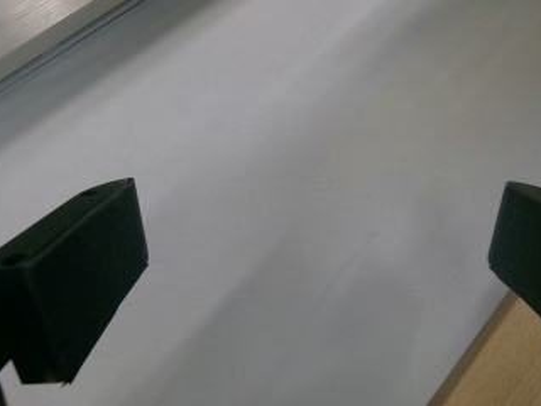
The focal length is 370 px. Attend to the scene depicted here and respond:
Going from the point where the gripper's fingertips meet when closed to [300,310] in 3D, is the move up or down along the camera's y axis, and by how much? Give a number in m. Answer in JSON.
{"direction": "down", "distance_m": 0.034}

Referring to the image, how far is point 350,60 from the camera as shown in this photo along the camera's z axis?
17.7 cm

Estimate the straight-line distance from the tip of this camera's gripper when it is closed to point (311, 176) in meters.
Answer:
0.040

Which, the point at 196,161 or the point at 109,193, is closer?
the point at 109,193

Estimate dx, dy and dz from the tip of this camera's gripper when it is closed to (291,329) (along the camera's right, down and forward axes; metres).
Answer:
(-0.010, 0.039, 0.010)

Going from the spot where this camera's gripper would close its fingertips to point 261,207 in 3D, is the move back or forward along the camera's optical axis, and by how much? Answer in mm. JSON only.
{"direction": "forward", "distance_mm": 35}

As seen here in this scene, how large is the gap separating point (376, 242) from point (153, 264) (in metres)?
0.083

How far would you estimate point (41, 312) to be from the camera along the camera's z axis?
0.063 meters

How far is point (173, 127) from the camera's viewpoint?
0.175 m

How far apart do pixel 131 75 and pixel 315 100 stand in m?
0.102

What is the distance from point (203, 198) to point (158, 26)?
0.415 feet

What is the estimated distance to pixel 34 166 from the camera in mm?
178

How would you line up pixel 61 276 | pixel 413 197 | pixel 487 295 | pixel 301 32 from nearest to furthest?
pixel 61 276
pixel 487 295
pixel 413 197
pixel 301 32

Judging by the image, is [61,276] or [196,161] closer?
[61,276]

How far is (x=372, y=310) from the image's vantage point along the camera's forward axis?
11.9 cm

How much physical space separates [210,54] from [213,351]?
14.9 centimetres

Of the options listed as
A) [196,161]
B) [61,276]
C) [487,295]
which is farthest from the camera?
[196,161]

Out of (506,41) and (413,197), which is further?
(506,41)

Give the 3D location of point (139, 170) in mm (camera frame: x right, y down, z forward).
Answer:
(-57, -15, 166)

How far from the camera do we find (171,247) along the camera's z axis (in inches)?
5.65

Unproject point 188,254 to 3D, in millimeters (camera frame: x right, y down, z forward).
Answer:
(-31, 19, 141)

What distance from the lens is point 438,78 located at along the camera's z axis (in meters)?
0.162

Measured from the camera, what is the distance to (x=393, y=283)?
4.79 inches

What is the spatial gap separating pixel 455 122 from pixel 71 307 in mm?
149

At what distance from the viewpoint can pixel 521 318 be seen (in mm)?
122

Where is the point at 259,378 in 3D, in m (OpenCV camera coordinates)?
(-0.003, 0.055, 0.115)

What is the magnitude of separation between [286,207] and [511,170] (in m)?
0.087
